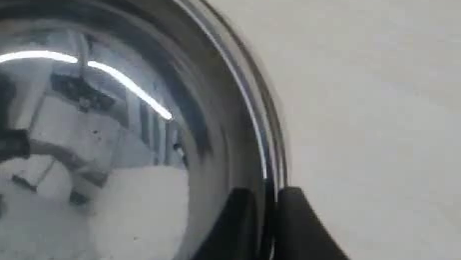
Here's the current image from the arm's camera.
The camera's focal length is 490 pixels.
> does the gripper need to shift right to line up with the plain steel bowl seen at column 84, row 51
no
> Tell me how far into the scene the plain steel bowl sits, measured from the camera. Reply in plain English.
The photo places the plain steel bowl at a depth of 15.9 centimeters.
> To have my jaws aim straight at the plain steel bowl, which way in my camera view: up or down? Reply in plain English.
For pointing at the plain steel bowl, the required shift in the wrist image is up.
